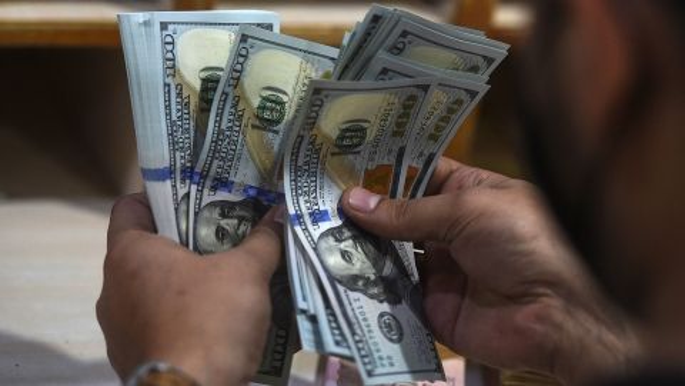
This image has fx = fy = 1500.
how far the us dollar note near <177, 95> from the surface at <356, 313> 5.5 inches
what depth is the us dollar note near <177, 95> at 28.8 inches
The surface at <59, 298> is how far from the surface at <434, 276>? 9.3 inches
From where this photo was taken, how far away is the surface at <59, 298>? 34.1 inches
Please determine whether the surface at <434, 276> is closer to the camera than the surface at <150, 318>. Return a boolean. false
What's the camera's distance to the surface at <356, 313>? 27.4 inches
